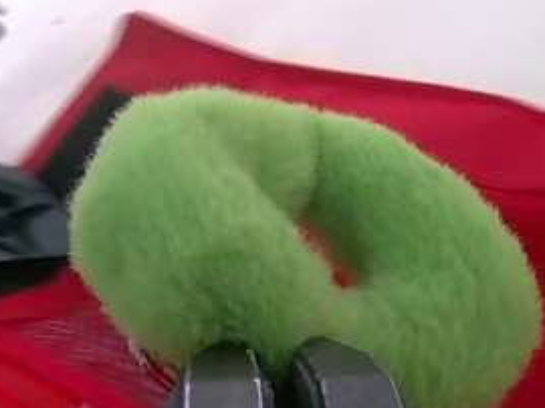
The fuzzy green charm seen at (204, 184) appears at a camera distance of 10.0cm.
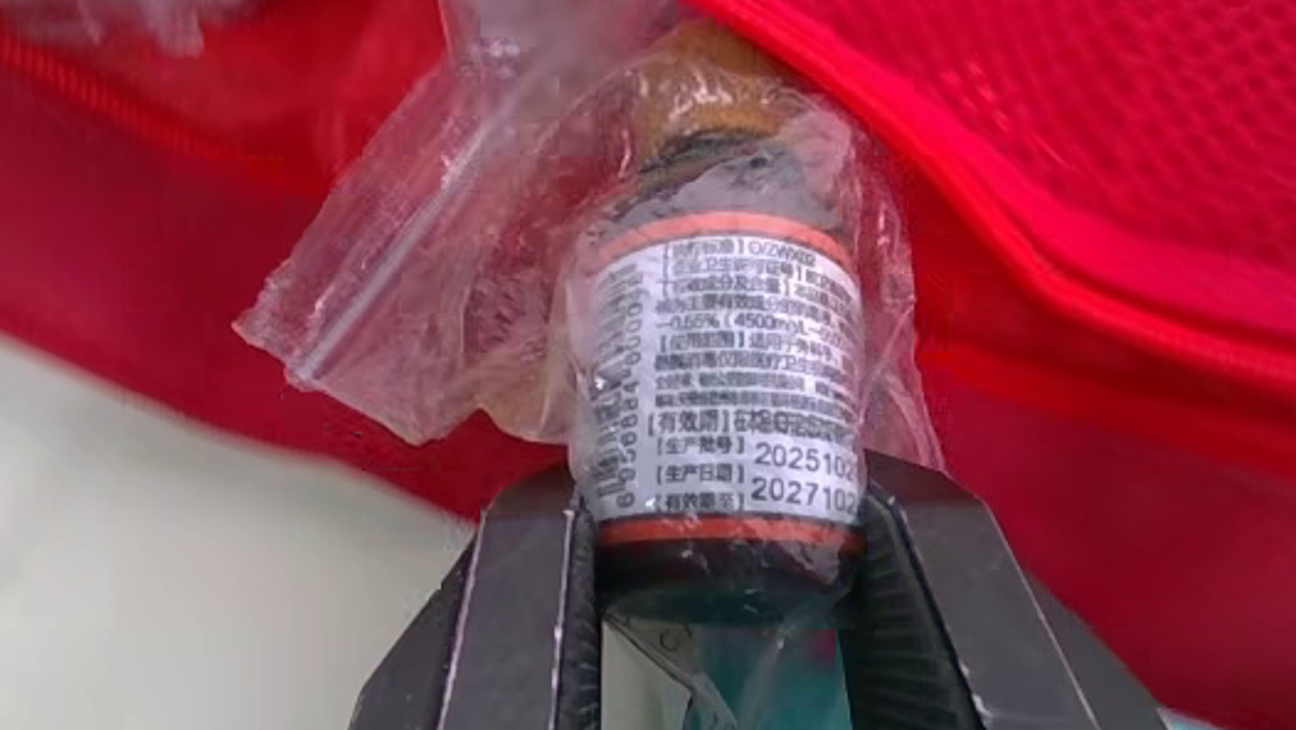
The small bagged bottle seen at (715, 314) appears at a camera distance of 7.9cm.
